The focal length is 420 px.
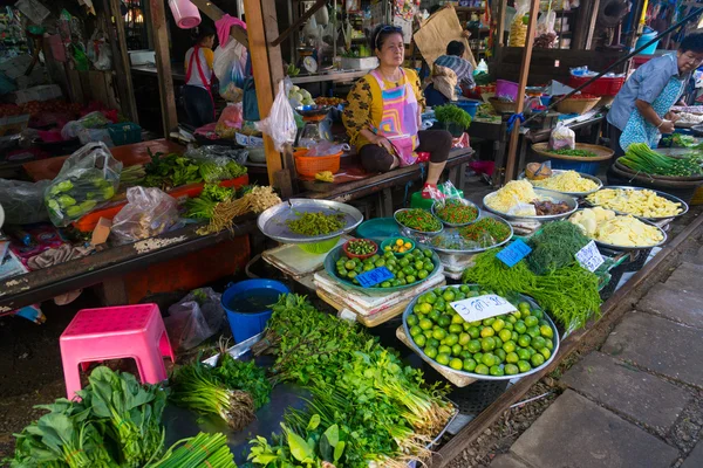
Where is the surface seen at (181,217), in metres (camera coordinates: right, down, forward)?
(-1.29, -0.13, 3.21)

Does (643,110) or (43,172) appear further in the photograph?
(643,110)

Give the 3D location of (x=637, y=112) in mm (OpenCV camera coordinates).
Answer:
(3711, -1571, 5477)

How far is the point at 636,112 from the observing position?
5.49 m

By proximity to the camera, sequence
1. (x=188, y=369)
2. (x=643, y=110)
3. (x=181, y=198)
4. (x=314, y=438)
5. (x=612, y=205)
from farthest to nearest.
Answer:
(x=643, y=110), (x=612, y=205), (x=181, y=198), (x=188, y=369), (x=314, y=438)

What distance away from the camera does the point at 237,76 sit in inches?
178

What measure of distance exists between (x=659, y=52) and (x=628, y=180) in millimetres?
6031

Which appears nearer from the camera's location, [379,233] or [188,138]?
[379,233]

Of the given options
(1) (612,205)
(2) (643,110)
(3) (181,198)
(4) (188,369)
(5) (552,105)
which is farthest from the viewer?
(5) (552,105)

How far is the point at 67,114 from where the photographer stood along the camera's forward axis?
6.86m

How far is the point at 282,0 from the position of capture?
838 cm

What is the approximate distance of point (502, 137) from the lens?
601 centimetres

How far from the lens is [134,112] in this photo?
21.1 feet

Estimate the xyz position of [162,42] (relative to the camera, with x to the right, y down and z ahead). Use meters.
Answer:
(-2.13, -2.16, 4.76)

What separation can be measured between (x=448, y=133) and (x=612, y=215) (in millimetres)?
1738

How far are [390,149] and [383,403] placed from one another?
2.74 meters

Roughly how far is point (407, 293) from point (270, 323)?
857mm

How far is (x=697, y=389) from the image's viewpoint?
9.55ft

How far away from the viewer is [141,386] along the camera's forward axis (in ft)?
6.08

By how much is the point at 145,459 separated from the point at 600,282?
9.87 feet

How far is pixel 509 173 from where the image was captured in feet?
19.8

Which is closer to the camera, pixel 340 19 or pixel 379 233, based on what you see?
pixel 379 233

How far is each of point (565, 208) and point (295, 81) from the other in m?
4.58
